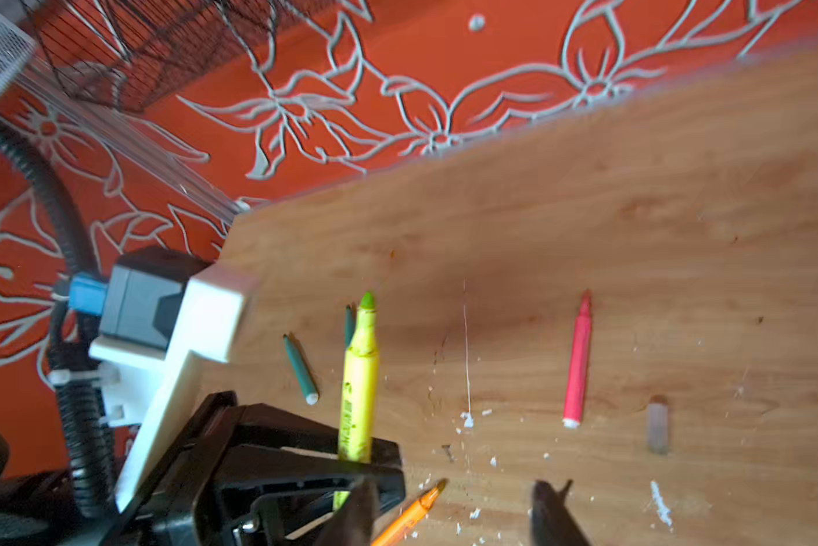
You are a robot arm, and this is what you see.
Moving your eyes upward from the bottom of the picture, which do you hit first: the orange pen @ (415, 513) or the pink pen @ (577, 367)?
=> the orange pen
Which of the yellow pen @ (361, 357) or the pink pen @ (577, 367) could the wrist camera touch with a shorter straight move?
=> the yellow pen
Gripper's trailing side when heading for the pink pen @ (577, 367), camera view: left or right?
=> left
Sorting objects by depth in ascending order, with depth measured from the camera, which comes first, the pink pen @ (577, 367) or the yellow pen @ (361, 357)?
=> the yellow pen
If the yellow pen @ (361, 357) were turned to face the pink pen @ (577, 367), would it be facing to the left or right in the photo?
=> right
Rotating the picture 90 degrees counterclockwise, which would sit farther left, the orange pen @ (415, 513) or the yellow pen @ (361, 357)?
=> the yellow pen
